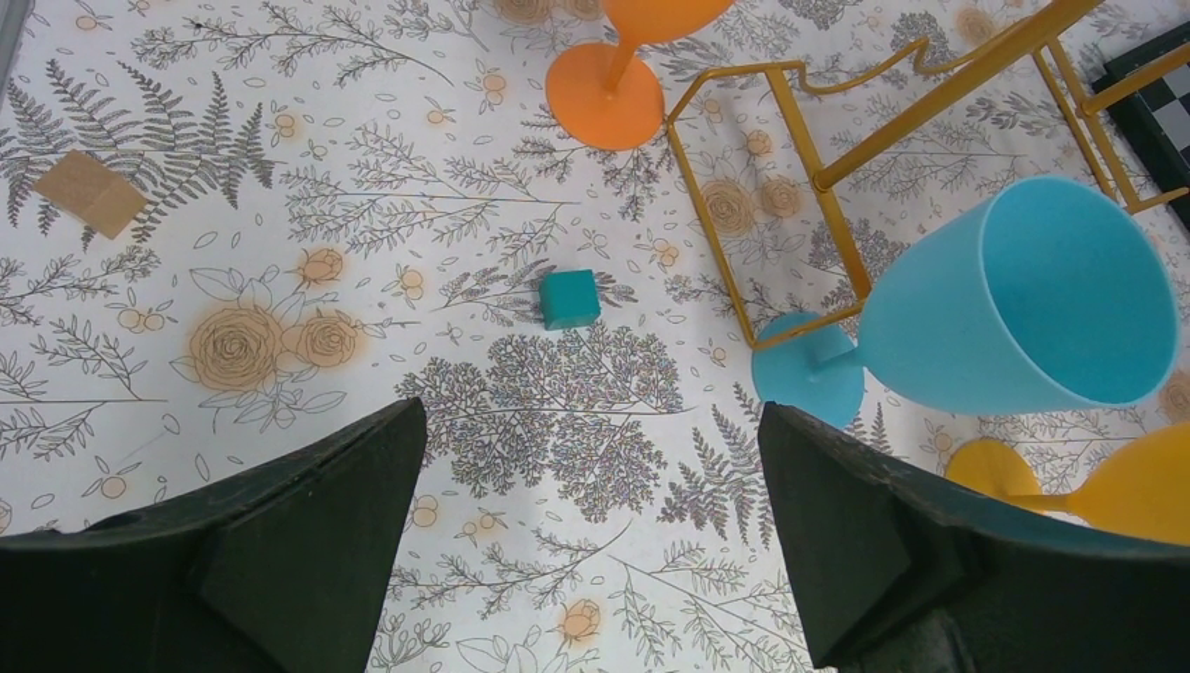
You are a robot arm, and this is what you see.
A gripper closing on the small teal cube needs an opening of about 3.0 cm.
